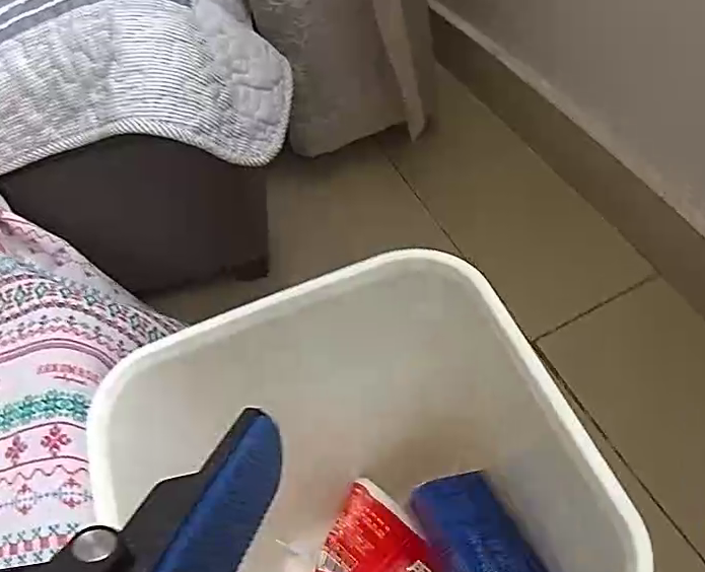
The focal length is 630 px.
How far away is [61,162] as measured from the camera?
516mm

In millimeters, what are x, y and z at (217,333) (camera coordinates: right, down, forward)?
(-73, 25, 331)

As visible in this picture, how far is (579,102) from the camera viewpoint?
65.3 centimetres

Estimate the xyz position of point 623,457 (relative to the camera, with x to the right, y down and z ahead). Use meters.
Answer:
(0.230, 0.155, 0.496)

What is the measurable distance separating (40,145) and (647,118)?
0.569 m

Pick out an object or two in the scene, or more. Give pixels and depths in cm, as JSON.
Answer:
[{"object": "red packet", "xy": [385, 563], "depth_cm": 43.1}, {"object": "bin", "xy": [405, 269], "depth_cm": 33.5}, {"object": "blue box", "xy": [496, 552], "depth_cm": 38.5}]

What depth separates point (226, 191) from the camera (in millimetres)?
612

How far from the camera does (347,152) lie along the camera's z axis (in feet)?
2.733

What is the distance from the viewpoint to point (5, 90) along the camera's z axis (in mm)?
456

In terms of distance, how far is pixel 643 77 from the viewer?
525 millimetres

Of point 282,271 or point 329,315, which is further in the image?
point 282,271

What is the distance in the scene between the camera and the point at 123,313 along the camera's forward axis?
0.410m

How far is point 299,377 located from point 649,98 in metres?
0.423

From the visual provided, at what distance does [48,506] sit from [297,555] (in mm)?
255

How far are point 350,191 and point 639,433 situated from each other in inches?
17.90

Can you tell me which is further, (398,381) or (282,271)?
(282,271)

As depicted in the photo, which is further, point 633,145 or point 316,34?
point 316,34

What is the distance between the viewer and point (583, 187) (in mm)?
694
